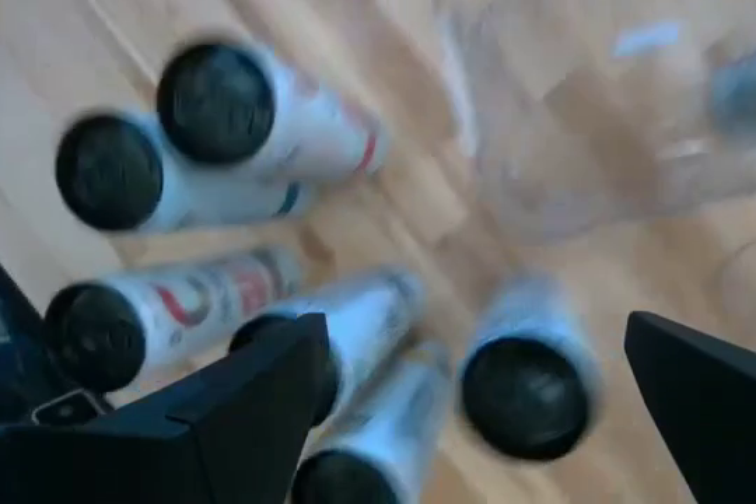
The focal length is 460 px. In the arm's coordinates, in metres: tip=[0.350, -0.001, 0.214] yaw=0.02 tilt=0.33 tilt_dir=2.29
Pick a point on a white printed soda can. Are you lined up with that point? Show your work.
White printed soda can: pixel (133, 321)
Spot straight below the gripper: (520, 245)
Offset right in the image ≈ -0.168 m
Offset up in the image ≈ -0.025 m
Image right, in the arm's axes = (cos(yaw), sin(yaw)) = (cos(0.02), sin(0.02)) = (1.000, 0.020)
Image up, in the arm's axes = (-sin(yaw), cos(yaw)) = (-0.020, 1.000)
Move = offset right · image right + offset up · image up = -0.168 · (1.000, 0.020) + (-0.025) · (-0.020, 1.000) = (-0.168, -0.028) m
Target = tip + move = (0.350, -0.001) + (-0.168, -0.028) = (0.182, -0.029) m
Distance to move = √((-0.168)² + (-0.028)²) = 0.170 m
Lined up (within 0.02 m)? 0.170 ≥ 0.02, so no
